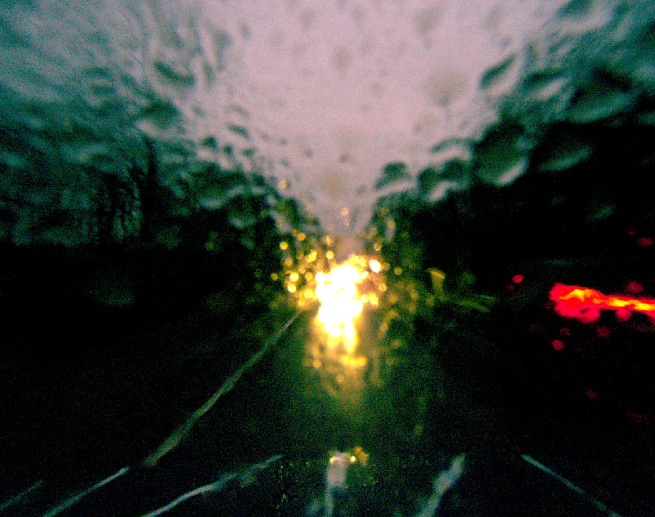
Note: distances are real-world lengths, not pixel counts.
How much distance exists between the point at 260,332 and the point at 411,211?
196ft

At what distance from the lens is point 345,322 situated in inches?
457

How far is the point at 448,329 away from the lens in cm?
981

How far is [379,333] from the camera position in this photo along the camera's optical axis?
9379mm

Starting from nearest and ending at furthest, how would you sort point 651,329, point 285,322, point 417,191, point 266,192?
point 651,329, point 285,322, point 266,192, point 417,191

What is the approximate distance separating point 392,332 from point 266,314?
24.0ft

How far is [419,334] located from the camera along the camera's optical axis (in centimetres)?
887

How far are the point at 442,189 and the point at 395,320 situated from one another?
43633 millimetres

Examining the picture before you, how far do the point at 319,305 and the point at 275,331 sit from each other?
21.7 ft

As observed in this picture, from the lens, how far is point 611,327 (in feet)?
11.6

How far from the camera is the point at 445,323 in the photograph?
1059cm

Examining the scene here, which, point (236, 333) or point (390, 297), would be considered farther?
point (390, 297)

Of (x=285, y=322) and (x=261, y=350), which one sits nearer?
(x=261, y=350)

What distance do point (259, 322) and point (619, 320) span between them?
37.2 ft

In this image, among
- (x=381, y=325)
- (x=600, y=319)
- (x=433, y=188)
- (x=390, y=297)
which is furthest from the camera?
(x=433, y=188)

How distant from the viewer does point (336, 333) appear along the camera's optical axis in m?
9.59

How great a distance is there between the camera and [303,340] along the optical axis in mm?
8773

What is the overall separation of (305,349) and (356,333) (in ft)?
6.80

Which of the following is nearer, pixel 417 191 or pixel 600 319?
pixel 600 319

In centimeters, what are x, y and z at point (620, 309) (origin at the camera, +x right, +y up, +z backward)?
(293, -51, -348)

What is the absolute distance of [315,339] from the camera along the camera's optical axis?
8672mm

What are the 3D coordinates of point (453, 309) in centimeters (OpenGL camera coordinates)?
(514, -206, -1444)

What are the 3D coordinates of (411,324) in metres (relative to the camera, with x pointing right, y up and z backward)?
(2.43, -1.93, -10.37)
